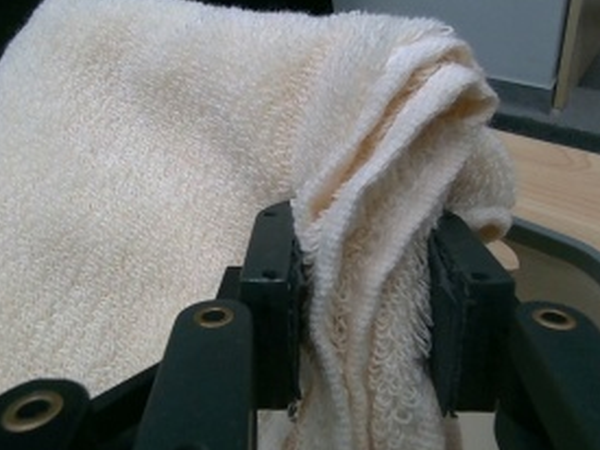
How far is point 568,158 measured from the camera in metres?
0.354

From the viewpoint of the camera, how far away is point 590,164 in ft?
1.133

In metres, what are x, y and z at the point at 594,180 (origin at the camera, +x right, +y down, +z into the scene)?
(0.213, -0.032, 0.333)

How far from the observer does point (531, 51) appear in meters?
1.233

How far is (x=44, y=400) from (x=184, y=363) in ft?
0.052

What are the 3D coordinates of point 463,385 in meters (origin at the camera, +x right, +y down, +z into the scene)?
(0.026, 0.026, 0.076)

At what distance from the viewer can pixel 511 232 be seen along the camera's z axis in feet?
0.699

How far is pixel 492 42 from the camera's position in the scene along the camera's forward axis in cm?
125.4

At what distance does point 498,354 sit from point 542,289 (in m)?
0.162

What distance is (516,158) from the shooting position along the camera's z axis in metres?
0.367

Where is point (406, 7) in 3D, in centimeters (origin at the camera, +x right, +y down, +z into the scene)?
(29.3, -59.3, 126.6)

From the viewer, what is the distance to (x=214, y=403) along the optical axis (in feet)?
0.175

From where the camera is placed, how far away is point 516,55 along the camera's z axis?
1.254m

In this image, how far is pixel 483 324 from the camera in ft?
0.239
